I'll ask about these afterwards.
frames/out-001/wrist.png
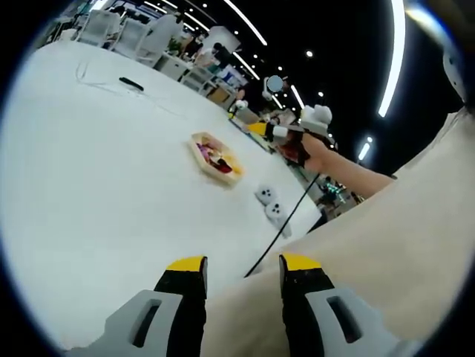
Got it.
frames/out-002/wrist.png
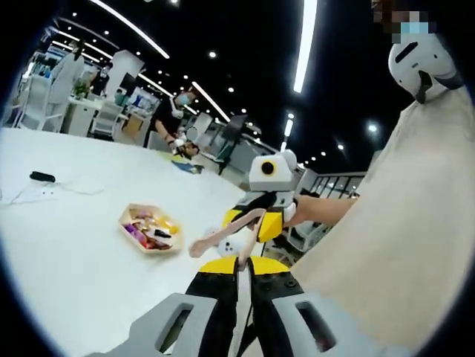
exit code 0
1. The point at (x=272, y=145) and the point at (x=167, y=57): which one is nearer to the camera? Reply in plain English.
Between the point at (x=167, y=57) and the point at (x=272, y=145), the nearer to the camera turns out to be the point at (x=167, y=57).
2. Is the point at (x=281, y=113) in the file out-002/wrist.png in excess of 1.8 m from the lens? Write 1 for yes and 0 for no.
1
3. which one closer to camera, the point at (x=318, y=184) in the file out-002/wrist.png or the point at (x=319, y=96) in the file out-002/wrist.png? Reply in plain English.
Of the two, the point at (x=318, y=184) in the file out-002/wrist.png and the point at (x=319, y=96) in the file out-002/wrist.png, the one nearest the camera is the point at (x=319, y=96) in the file out-002/wrist.png.
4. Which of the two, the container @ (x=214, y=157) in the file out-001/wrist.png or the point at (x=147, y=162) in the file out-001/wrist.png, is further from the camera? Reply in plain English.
From the camera's viewpoint, the farther of the container @ (x=214, y=157) in the file out-001/wrist.png and the point at (x=147, y=162) in the file out-001/wrist.png is the container @ (x=214, y=157) in the file out-001/wrist.png.
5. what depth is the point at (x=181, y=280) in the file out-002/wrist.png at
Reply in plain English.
The estimated depth of the point at (x=181, y=280) in the file out-002/wrist.png from the camera is 0.307 m.
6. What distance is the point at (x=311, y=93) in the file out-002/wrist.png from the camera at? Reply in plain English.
The depth at the point at (x=311, y=93) in the file out-002/wrist.png is 2.593 m.
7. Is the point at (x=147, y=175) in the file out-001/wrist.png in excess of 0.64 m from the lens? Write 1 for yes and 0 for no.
0
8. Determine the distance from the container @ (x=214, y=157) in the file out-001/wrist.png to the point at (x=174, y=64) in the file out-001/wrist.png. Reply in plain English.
The real-world distance between the container @ (x=214, y=157) in the file out-001/wrist.png and the point at (x=174, y=64) in the file out-001/wrist.png is approximately 2.634 m.
